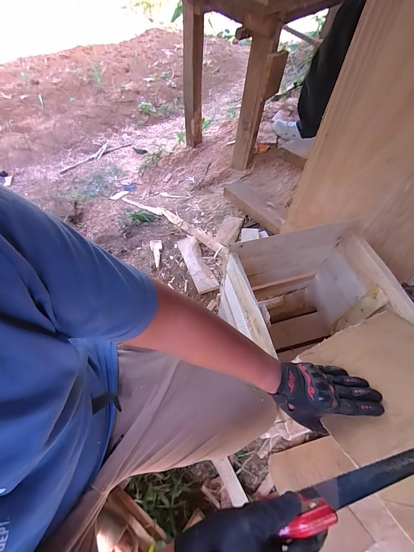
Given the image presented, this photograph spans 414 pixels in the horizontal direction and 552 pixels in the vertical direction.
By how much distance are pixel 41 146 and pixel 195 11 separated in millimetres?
1686

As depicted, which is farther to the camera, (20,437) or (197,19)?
(197,19)

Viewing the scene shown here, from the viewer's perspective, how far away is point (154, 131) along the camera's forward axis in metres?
2.548

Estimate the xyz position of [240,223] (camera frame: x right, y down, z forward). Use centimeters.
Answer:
(15.2, -24.7, 121.5)

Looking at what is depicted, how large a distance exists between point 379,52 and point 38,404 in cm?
87.0

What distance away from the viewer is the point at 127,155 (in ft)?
7.283

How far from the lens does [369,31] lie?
1.820ft

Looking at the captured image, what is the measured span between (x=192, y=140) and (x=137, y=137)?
3.941ft

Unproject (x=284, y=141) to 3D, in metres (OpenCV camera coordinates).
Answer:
(0.445, -0.781, 1.497)

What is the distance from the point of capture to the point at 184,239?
3.925ft

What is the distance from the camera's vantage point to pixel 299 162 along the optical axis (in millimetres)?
1391

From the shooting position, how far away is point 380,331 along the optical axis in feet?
1.995

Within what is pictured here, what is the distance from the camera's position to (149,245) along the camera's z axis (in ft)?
3.887

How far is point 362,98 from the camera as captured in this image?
0.644 m

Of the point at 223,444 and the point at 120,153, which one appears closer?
the point at 223,444

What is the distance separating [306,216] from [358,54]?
0.487m

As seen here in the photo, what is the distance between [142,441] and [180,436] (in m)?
0.071

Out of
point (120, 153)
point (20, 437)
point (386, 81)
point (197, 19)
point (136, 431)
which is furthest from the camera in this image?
point (120, 153)

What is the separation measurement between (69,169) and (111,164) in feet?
1.155

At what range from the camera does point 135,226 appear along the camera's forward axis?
51.78 inches

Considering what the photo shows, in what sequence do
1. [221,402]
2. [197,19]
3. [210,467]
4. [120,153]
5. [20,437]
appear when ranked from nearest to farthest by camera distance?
[20,437] < [221,402] < [210,467] < [197,19] < [120,153]

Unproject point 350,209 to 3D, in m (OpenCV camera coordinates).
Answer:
(0.462, -0.219, 0.855)

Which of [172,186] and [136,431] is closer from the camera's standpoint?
[136,431]
